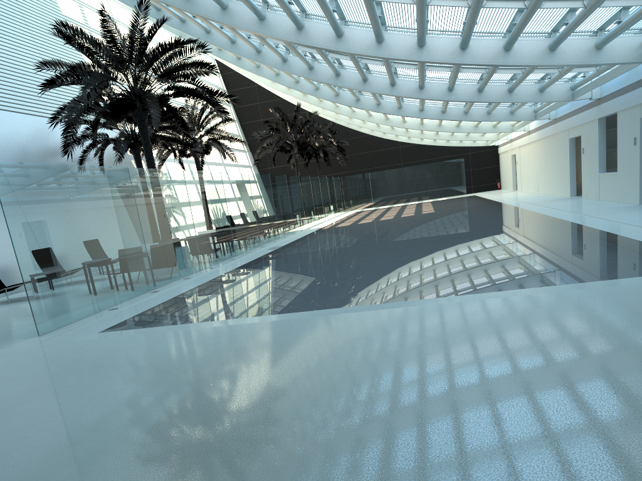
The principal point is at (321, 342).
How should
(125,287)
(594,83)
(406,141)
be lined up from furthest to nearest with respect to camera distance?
(406,141)
(594,83)
(125,287)

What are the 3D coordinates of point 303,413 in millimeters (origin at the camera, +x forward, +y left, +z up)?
(3965, 130, -515)

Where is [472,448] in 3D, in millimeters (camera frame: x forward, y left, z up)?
(3089, -856, -603)

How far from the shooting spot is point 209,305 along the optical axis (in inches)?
368

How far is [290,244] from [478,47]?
9303mm

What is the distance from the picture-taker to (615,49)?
1187cm

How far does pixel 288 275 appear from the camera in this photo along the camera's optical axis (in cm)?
1164

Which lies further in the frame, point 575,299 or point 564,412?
point 575,299

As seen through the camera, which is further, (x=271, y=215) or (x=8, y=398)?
(x=271, y=215)

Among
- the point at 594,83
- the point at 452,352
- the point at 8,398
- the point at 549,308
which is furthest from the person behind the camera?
the point at 594,83

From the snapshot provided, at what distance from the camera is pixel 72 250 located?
9.55m

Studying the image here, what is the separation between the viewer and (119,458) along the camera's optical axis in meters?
3.65

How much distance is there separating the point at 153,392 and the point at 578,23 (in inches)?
403

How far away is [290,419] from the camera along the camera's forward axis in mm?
3873

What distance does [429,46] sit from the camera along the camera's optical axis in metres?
12.5

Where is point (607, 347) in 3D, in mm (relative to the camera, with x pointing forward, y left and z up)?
(4372, -2294, -46)

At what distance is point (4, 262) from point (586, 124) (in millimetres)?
19618

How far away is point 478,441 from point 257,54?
62.8 feet

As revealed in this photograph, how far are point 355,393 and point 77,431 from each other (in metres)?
2.19

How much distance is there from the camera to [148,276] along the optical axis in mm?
12061

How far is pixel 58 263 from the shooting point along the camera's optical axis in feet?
30.1

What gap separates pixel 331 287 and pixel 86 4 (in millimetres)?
24773

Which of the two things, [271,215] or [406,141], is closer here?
[271,215]
